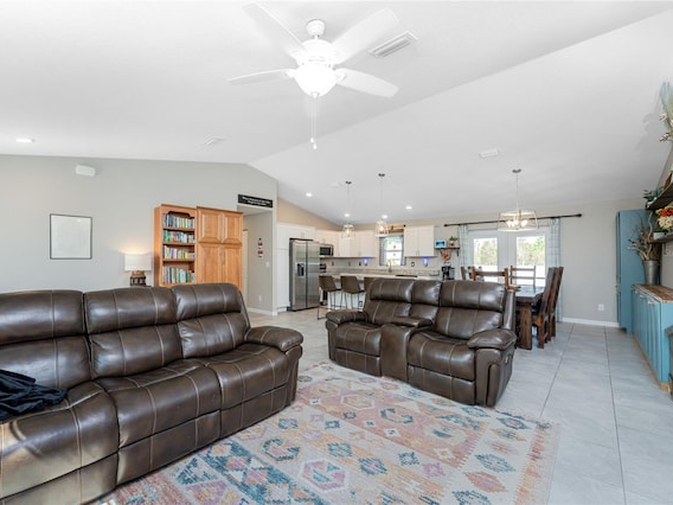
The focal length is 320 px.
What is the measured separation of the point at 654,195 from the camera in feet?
14.2

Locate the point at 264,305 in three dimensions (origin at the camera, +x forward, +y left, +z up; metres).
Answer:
(7.61, 1.71, -1.25)

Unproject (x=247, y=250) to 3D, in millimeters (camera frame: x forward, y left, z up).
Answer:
(7989, 2240, 47)

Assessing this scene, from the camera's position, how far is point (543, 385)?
130 inches

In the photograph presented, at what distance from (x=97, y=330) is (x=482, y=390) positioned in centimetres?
306

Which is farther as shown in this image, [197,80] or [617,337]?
[617,337]

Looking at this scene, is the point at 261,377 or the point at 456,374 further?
the point at 456,374

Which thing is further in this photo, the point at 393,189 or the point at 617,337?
the point at 393,189

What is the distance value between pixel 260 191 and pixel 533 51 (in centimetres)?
523

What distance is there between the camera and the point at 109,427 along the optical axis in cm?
167

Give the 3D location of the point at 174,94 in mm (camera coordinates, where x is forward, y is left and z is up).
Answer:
(2950, 1502, 1466)

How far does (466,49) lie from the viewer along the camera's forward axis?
104 inches

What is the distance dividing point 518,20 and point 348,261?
7.98 meters

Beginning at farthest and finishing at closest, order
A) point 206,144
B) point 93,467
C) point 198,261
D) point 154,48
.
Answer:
point 198,261 → point 206,144 → point 154,48 → point 93,467

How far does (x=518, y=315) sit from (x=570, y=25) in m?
3.60

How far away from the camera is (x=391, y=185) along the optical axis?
6.85 m

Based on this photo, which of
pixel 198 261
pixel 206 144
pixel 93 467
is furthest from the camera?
pixel 198 261

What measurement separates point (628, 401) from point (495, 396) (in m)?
1.26

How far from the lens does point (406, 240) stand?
8561 millimetres

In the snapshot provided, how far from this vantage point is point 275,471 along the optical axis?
1.94m

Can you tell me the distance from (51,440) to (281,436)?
134 centimetres

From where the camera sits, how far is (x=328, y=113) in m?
4.00

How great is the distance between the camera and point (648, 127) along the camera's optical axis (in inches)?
160
